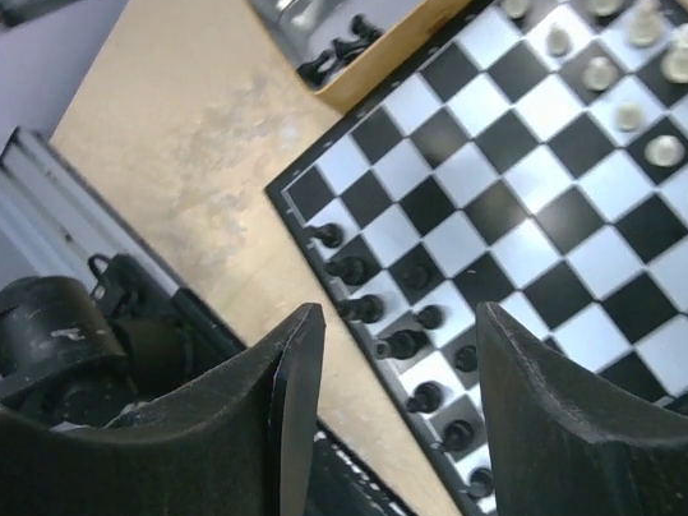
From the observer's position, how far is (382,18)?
0.401 m

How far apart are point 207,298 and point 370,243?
0.157 m

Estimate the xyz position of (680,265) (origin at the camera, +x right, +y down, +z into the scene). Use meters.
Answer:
(0.184, 0.004, 0.284)

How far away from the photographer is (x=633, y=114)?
0.979 ft

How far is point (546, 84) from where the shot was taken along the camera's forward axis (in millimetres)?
328

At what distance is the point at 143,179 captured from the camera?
50.1 centimetres

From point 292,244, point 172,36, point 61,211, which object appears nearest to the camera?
point 292,244

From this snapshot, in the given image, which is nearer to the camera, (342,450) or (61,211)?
(342,450)

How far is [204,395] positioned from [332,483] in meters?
0.328

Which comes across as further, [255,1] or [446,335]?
[255,1]

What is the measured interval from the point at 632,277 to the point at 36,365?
33.1cm

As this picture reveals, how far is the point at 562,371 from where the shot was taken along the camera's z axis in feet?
0.300

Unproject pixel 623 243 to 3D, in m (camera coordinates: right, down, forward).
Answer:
(0.159, -0.008, 0.299)

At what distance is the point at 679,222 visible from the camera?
0.940ft

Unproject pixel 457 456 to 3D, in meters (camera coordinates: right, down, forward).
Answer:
(0.070, 0.122, 0.334)

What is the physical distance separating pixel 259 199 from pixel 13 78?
29.1cm

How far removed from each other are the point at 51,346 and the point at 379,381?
192 mm

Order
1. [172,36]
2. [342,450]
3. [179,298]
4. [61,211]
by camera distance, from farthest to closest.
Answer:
[61,211] > [172,36] > [179,298] > [342,450]

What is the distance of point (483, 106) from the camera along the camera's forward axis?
0.346 meters

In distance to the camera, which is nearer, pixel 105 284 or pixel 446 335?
pixel 446 335

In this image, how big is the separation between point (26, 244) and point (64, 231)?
51mm

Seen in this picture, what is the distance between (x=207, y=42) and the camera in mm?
481

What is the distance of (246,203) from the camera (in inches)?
17.57
